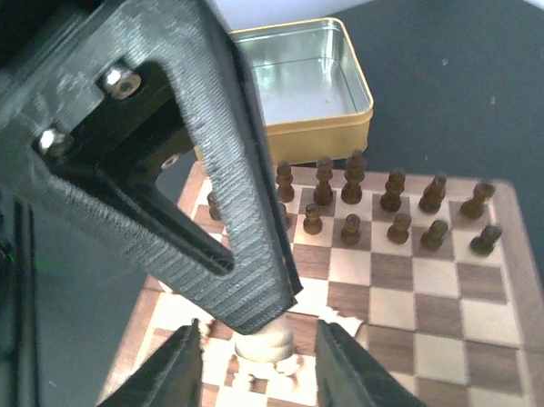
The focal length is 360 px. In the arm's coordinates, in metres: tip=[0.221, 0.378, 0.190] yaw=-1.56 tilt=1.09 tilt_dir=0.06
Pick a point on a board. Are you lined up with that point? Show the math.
Board: at (435, 320)
Where the gripper would land if lowered straight down: (259, 342)
Error right in the image ≈ 0.108 m
Error up in the image ≈ 0.059 m
Image right, in the arm's axes = (cos(yaw), sin(yaw)) = (cos(-1.56), sin(-1.56)) = (0.011, -1.000)
Image up, in the arm's axes = (-sin(yaw), cos(yaw)) = (1.000, 0.011)
Move = error right × image right + error up × image up = 0.108 × (0.011, -1.000) + 0.059 × (1.000, 0.011) = (0.060, -0.107) m
Goal = tip + move = (0.221, 0.378) + (0.060, -0.107) = (0.281, 0.271) m
Length of the move = √(0.060² + (-0.107)²) = 0.123 m
Lined up (within 0.02 m)? 0.123 ≥ 0.02, so no
